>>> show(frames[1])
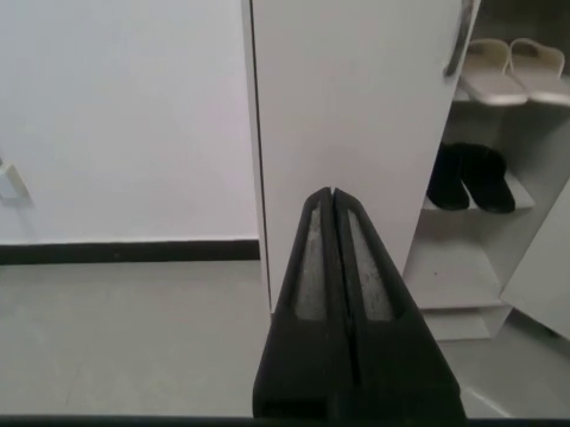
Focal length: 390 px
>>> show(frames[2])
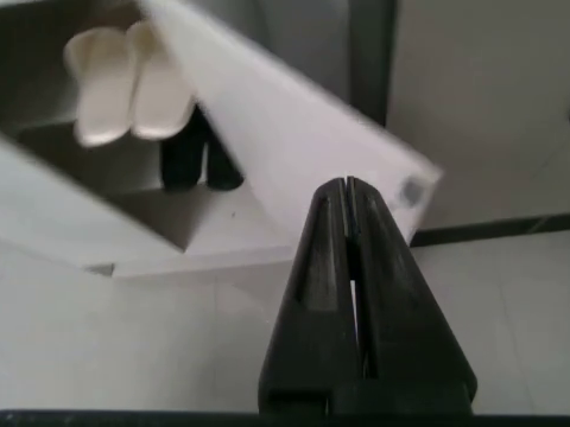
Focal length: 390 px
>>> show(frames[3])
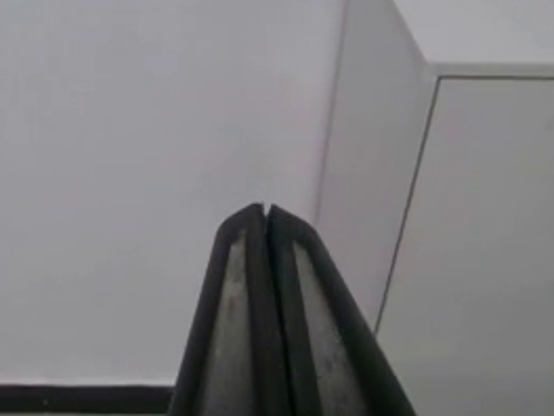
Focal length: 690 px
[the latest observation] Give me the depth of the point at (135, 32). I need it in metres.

about 0.774 metres

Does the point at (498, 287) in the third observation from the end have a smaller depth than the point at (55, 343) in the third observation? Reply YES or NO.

YES

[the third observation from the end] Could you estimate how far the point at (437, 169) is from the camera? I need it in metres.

about 0.790 metres

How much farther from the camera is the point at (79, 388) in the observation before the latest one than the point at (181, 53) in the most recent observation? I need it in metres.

0.309 metres

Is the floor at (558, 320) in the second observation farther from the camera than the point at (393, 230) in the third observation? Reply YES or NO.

YES

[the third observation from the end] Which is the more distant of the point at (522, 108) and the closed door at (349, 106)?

the point at (522, 108)

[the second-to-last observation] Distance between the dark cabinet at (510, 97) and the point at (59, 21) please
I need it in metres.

about 0.690 metres

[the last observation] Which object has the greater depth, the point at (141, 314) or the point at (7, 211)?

the point at (141, 314)

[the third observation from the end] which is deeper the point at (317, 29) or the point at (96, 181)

the point at (96, 181)

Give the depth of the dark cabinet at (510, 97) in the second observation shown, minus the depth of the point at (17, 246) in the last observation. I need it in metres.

-0.496 metres

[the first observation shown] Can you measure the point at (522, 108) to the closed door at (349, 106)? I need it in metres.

about 0.490 metres

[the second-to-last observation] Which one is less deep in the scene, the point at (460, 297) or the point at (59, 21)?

the point at (59, 21)

